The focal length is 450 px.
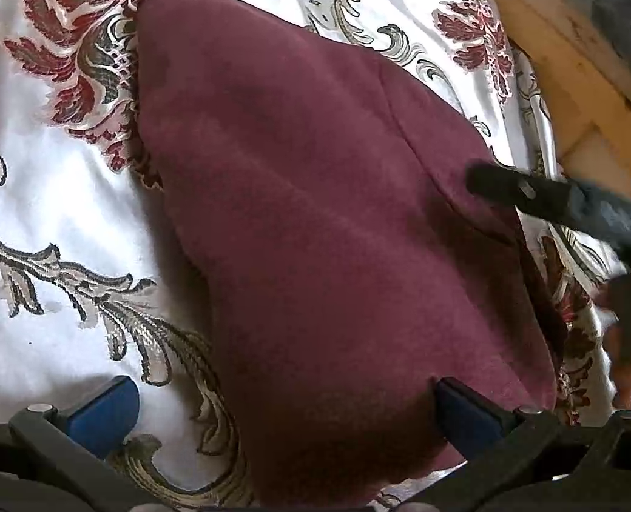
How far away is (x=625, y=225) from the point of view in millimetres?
173

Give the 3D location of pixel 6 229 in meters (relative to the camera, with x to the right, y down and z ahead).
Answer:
(-0.119, -0.012, 0.148)

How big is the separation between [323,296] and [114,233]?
94 mm

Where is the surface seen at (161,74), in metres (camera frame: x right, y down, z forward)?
(-0.073, -0.089, 0.199)

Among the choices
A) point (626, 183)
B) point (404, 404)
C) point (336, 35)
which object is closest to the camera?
point (404, 404)

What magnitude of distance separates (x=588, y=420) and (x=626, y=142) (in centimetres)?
34.5

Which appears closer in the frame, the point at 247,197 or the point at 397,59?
the point at 247,197

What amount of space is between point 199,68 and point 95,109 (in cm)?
5.9

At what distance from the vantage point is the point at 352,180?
0.18 m

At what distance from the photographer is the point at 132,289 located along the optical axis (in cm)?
17.0

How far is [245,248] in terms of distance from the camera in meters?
0.16

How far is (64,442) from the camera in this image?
0.07 meters

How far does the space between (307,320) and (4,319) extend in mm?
107

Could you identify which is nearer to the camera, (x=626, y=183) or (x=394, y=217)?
(x=394, y=217)

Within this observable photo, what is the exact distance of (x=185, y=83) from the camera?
19.0 centimetres

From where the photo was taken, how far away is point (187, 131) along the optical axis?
0.18m

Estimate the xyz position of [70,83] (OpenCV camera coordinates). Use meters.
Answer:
(-0.124, -0.090, 0.197)

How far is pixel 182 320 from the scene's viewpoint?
175 mm

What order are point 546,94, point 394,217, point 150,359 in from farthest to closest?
1. point 546,94
2. point 394,217
3. point 150,359

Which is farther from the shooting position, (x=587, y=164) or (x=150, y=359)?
(x=587, y=164)

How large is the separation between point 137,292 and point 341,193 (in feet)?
0.29

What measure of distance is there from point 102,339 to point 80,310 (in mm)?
14

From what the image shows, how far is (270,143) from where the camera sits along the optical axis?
181 mm
